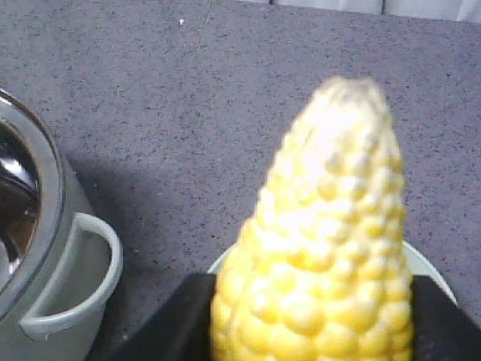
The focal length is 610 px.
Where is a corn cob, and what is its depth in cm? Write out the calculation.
Location: (310, 329)
Edges: (218, 278), (409, 288)
Apparent size = √((409 - 218)² + (288 - 278)²) = 191 px
Actual size ≈ 3.3 cm
Depth = focal length · actual size / apparent size = 610 · 3.3 / 191 = 10.5 cm
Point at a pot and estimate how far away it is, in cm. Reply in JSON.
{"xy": [15, 240], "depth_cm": 44.4}
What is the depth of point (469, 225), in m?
0.523
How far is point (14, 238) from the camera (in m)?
0.445
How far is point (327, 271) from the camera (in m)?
0.099
